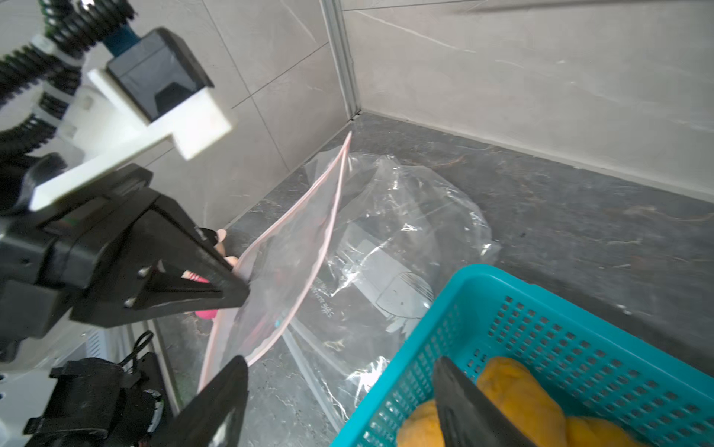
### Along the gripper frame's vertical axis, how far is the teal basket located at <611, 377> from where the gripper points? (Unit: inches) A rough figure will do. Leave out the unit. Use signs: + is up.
-5

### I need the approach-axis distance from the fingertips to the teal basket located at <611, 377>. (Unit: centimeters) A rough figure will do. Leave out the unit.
8

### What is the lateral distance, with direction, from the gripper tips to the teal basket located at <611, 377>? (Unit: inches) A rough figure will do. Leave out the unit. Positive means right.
9

